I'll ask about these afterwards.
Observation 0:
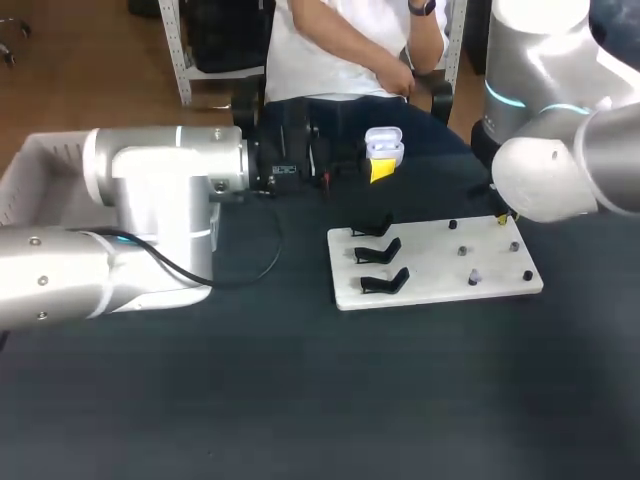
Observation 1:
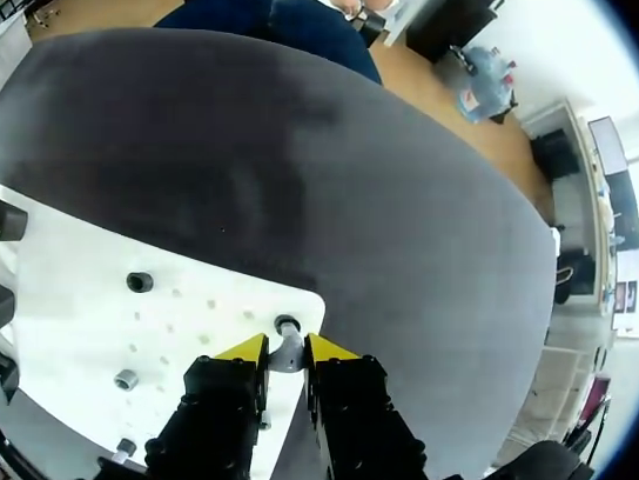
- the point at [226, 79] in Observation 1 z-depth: 14cm.
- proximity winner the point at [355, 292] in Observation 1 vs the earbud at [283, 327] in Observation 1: The earbud at [283, 327] in Observation 1.
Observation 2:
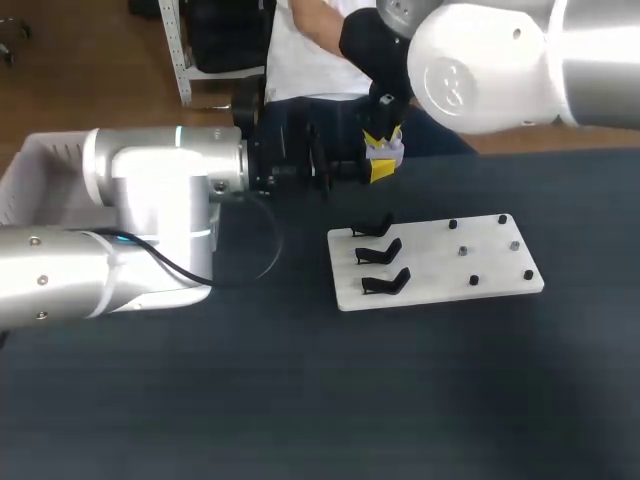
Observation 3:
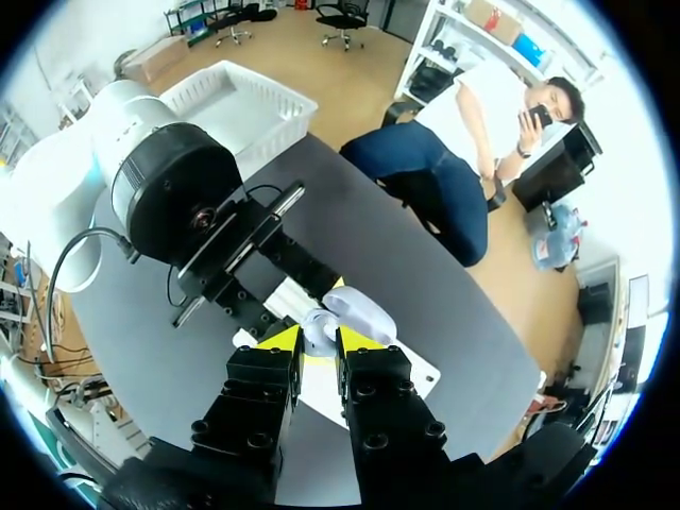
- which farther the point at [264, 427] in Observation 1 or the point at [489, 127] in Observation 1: The point at [489, 127] in Observation 1.
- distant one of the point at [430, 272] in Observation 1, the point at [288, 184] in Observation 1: The point at [430, 272] in Observation 1.
